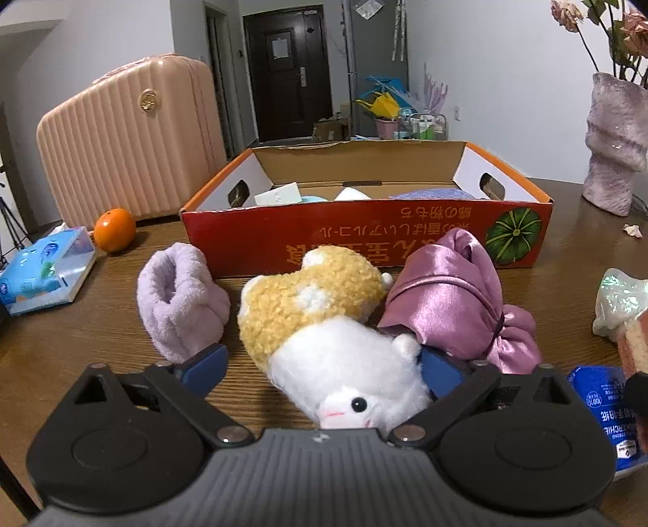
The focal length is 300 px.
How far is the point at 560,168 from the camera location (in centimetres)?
71.1

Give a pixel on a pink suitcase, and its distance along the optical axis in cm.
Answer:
(129, 142), 32.3 cm

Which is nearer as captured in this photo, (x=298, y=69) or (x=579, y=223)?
(x=579, y=223)

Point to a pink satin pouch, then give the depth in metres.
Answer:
(453, 299), 0.127 metres

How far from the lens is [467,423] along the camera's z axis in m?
0.059

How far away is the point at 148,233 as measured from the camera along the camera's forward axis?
38.2cm

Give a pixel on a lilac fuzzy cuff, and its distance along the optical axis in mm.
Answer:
(180, 302), 171 mm

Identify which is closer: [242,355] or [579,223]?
[242,355]

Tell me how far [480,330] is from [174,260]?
215 millimetres

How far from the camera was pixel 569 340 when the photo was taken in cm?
17.3

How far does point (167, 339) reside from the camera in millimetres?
173

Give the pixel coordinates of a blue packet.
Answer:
[607, 410]

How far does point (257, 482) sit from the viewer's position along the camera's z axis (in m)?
0.044

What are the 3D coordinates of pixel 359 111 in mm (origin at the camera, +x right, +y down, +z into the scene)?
(347, -1505, 2562)

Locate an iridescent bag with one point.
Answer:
(619, 304)

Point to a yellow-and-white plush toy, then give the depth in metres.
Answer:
(324,337), 0.142 metres

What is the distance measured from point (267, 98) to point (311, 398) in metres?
4.788

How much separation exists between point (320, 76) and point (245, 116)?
50.03 inches

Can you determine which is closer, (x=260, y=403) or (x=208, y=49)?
(x=260, y=403)

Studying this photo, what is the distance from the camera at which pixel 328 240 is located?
0.242 metres

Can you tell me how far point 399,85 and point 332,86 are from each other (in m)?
2.295

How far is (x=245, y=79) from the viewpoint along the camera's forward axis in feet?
11.986

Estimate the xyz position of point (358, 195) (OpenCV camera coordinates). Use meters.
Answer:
(0.030, -0.064, 0.250)
